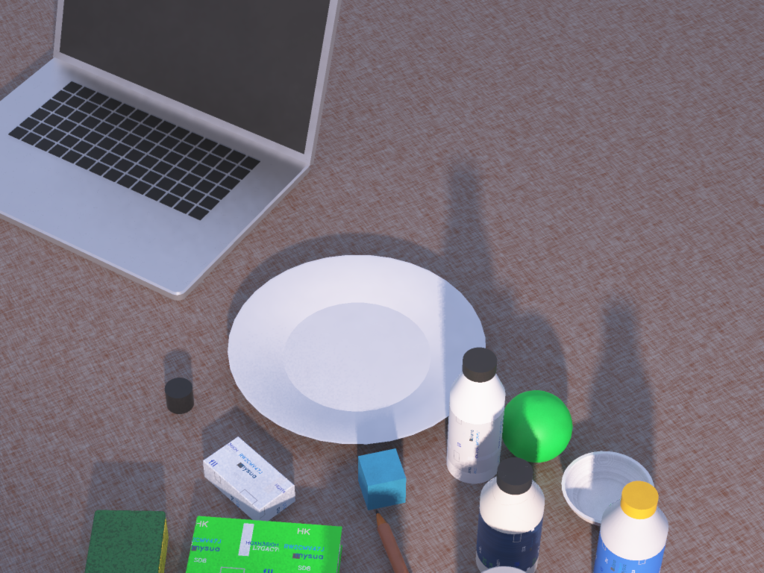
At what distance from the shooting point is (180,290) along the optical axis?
1.745 metres

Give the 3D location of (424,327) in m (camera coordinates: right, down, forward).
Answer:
(0.042, 0.041, 1.720)

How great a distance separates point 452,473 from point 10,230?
56.3cm

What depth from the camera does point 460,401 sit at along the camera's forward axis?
1.520 meters

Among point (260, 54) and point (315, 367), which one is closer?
point (315, 367)

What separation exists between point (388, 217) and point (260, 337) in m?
0.226

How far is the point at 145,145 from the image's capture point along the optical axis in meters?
1.902

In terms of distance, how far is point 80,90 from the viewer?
1969mm

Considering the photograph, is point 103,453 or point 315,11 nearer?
point 103,453

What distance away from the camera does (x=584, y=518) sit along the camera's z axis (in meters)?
1.530

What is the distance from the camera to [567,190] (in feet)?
6.143

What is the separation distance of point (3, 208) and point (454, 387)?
582mm

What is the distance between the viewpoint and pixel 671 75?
79.32 inches

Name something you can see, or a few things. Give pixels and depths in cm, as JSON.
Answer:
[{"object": "box", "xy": [249, 480], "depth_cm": 155.7}]

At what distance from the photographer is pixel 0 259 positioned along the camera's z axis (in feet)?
5.882

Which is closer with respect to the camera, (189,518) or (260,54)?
(189,518)

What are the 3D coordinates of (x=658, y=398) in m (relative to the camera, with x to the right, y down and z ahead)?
(0.266, 0.108, 1.662)

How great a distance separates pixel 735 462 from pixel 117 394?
590mm
